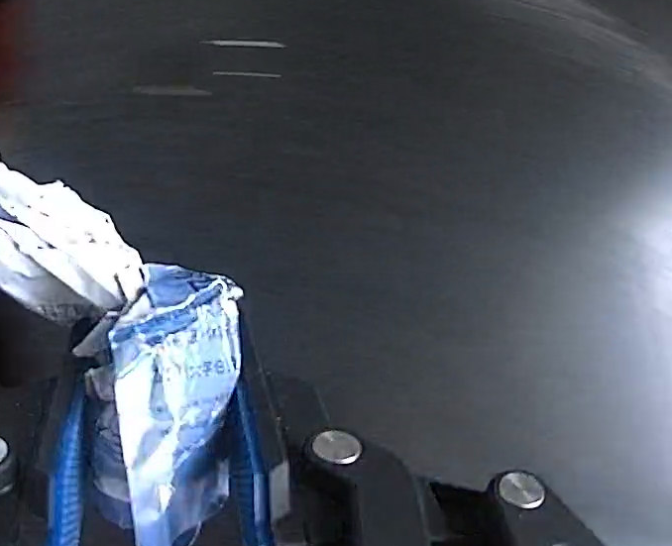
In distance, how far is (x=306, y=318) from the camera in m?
0.181

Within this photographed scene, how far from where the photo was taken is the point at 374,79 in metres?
0.204

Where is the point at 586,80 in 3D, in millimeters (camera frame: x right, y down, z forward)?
(99, -67, 212)

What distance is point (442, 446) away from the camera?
0.176 meters

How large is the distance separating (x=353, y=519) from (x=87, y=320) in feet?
0.194

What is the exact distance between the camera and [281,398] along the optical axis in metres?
0.097

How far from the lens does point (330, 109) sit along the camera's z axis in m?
0.199

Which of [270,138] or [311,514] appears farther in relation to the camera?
[270,138]

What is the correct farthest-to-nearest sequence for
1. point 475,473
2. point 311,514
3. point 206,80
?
point 206,80 → point 475,473 → point 311,514

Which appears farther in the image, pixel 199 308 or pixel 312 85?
pixel 312 85

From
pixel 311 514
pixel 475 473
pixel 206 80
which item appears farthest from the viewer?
pixel 206 80

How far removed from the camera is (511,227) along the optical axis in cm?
19.4

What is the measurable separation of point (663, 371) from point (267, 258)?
0.142 meters

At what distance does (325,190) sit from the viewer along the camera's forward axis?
192 millimetres

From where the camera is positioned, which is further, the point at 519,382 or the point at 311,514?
the point at 519,382

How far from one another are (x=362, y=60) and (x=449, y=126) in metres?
0.038

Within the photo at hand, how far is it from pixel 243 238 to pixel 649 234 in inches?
5.63

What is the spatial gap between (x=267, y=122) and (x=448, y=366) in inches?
3.83

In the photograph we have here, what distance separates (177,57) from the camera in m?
0.201

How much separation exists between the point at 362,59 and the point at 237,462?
0.155 meters

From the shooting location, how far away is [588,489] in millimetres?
175

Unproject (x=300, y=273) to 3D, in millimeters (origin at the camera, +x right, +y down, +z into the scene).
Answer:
(-11, 0, 185)

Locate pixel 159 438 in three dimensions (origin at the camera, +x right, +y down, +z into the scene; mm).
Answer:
(-26, 26, 89)
